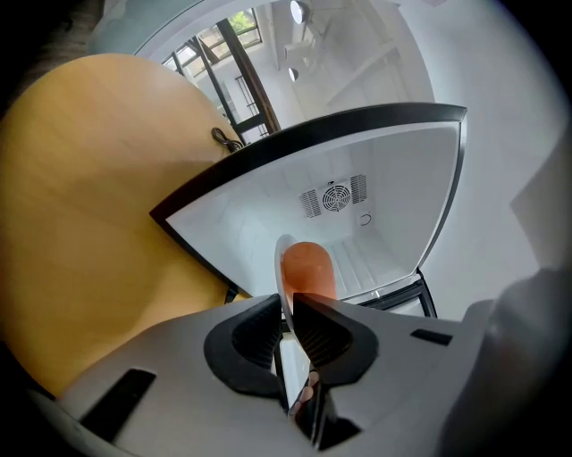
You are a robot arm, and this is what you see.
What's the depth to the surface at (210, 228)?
21.3 centimetres.
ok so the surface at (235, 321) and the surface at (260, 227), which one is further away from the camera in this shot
The surface at (260, 227).
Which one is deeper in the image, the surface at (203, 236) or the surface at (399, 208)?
The surface at (399, 208).
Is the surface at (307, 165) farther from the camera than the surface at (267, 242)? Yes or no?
No.
